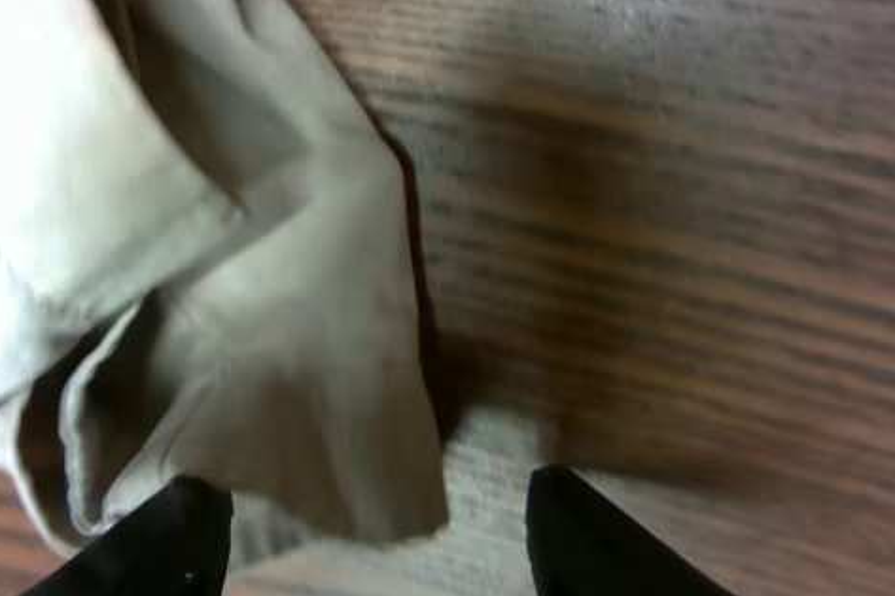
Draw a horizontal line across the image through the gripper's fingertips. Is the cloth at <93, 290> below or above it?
above
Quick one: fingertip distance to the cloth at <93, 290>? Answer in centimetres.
5.1 centimetres
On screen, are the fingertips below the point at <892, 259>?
yes
